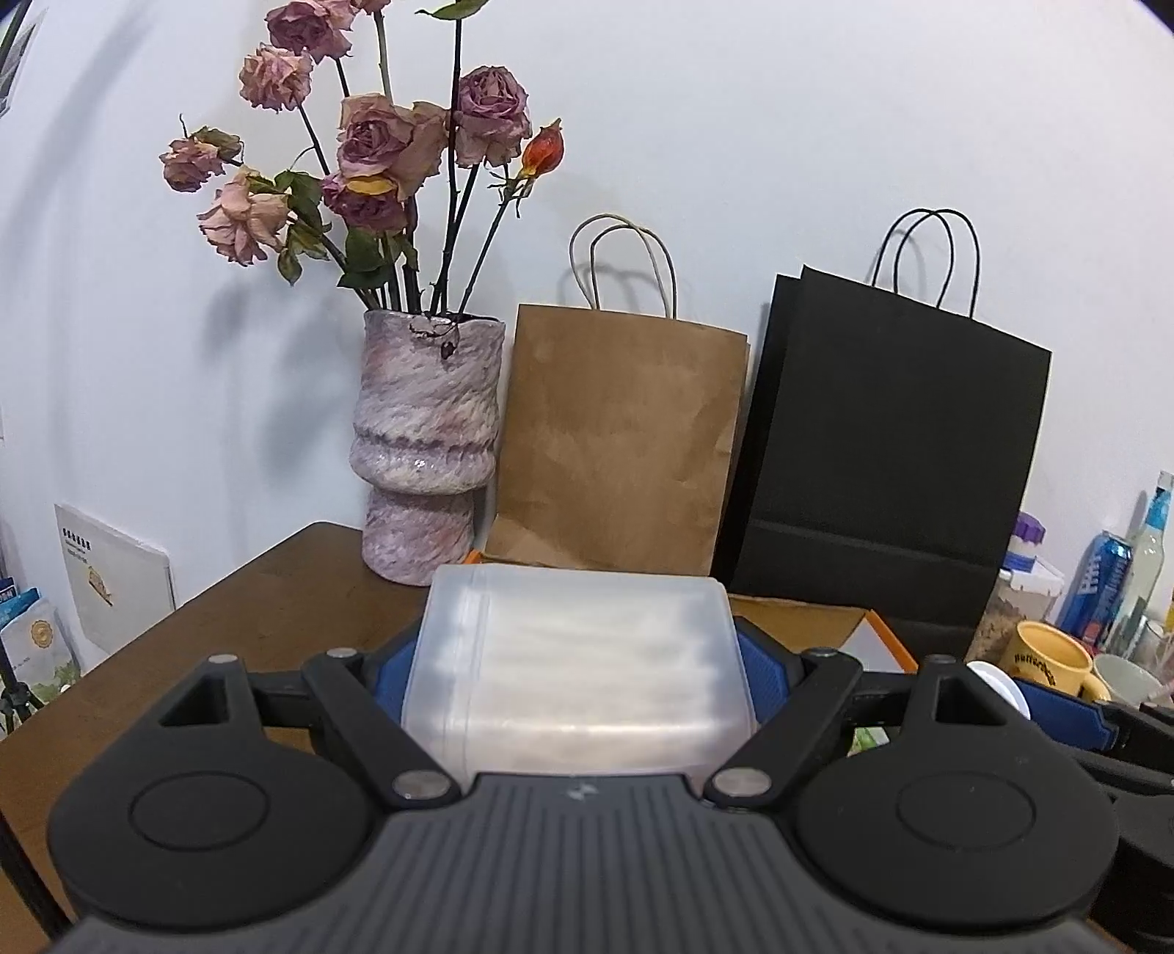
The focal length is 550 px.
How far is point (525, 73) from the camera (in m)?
0.435
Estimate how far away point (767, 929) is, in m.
0.036
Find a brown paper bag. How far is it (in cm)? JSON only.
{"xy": [621, 409], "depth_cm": 45.8}
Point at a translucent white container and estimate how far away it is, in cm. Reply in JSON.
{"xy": [536, 671], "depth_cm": 10.4}
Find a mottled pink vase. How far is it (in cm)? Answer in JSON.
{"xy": [425, 415], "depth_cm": 42.0}
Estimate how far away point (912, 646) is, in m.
0.415
